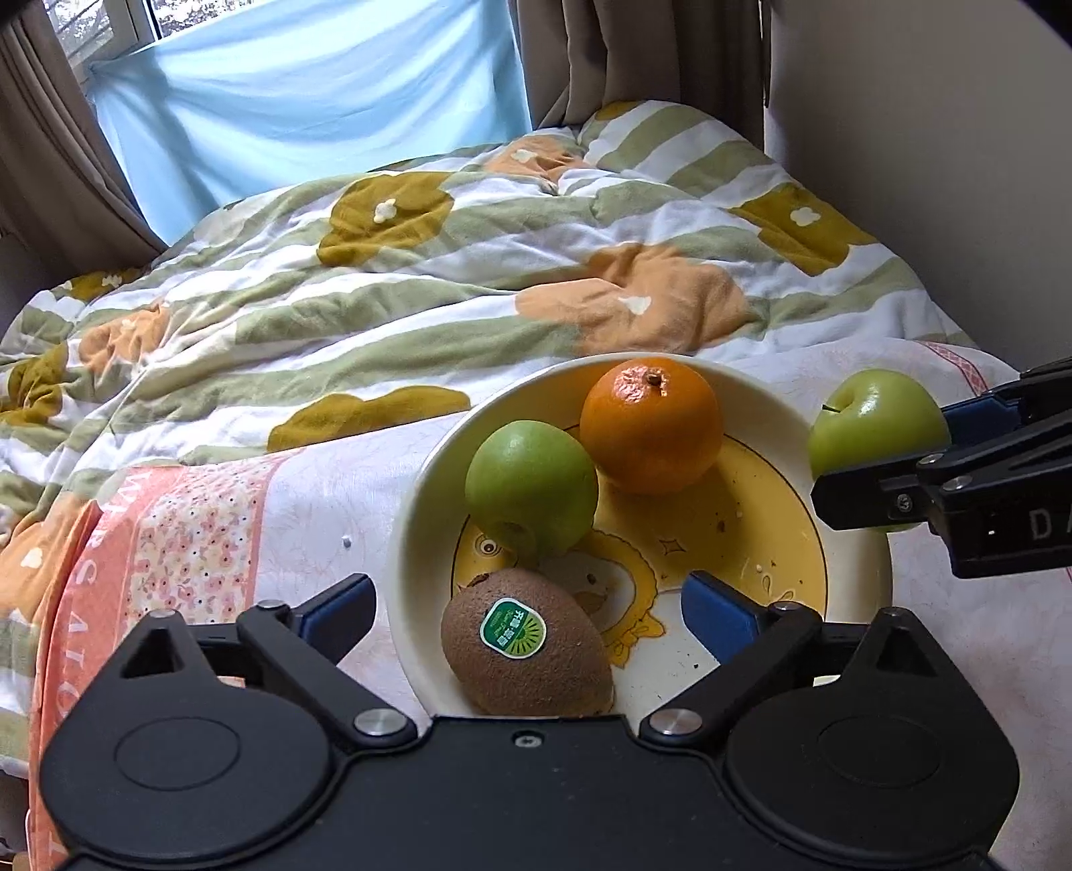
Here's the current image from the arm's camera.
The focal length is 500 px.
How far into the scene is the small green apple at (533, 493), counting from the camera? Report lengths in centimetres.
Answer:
Approx. 18.4 centimetres
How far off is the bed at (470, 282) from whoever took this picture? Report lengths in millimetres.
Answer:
Approx. 667 millimetres
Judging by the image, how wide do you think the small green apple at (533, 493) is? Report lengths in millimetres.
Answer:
Approx. 54 millimetres
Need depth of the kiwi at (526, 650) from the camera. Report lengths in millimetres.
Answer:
Approx. 152 millimetres
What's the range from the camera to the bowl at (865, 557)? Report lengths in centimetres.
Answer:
Approx. 16.4 centimetres
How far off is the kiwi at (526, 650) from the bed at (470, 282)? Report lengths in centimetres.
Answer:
Approx. 61.0 centimetres
